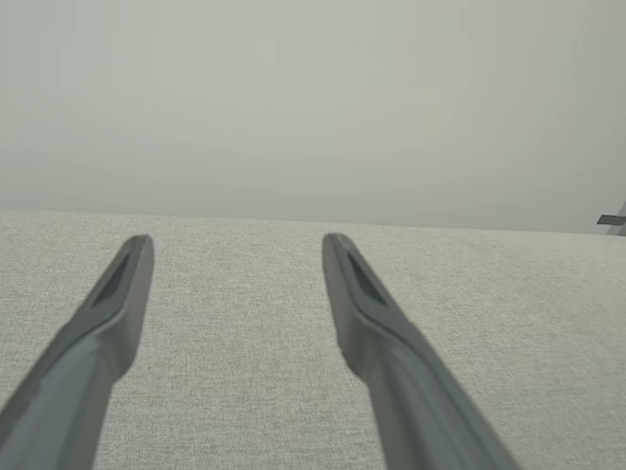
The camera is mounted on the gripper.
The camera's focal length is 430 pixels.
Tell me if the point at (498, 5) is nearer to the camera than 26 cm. no
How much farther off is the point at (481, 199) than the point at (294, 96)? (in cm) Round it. 18 cm
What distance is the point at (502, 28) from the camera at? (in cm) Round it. 66 cm
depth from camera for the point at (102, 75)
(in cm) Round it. 55 cm
